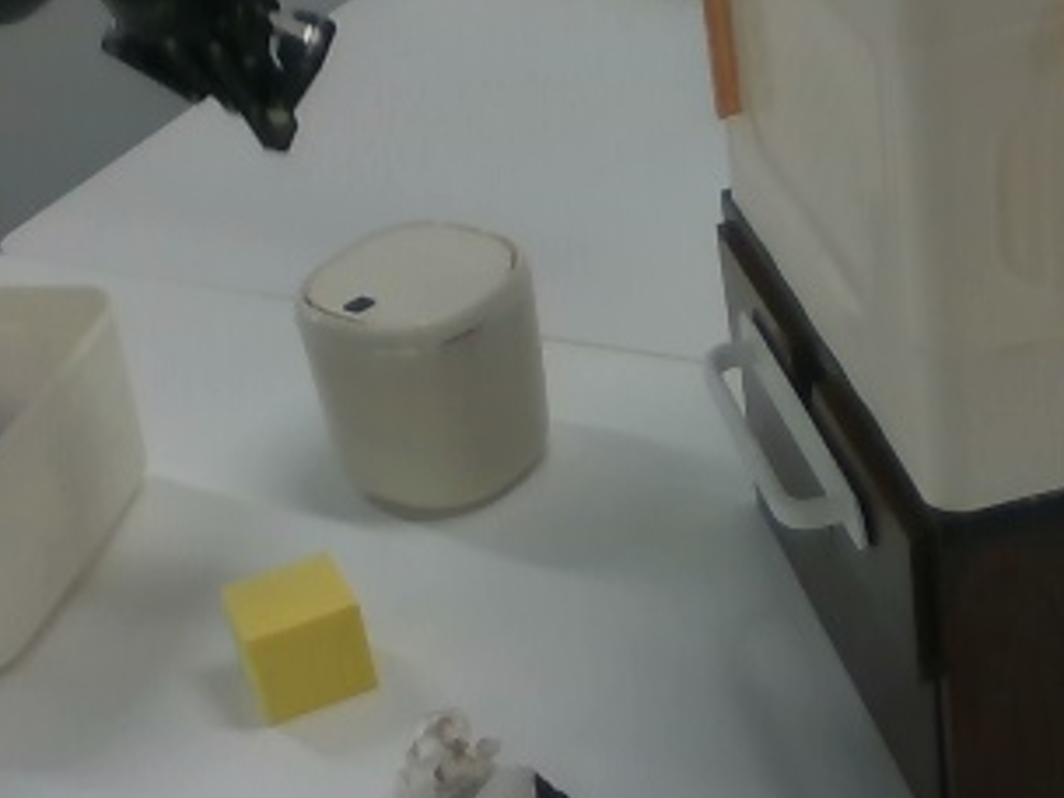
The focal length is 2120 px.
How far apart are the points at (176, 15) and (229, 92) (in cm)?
9.6
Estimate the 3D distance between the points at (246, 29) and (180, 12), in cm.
4.5
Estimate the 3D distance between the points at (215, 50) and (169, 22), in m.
0.044
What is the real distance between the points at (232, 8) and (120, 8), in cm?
5.3
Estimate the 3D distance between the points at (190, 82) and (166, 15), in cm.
9.9
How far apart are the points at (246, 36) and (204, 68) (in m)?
0.041
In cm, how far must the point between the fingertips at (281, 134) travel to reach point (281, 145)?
1.3
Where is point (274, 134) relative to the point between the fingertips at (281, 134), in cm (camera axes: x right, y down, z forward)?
-0.1, 0.3, -1.9
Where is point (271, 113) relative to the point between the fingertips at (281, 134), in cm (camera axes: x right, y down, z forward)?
-0.1, -0.6, -3.1
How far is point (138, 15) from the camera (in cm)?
100.8
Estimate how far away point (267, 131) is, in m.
1.128
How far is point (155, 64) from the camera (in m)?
1.095
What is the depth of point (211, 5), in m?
1.012
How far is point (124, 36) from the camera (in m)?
1.086
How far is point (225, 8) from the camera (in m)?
1.019
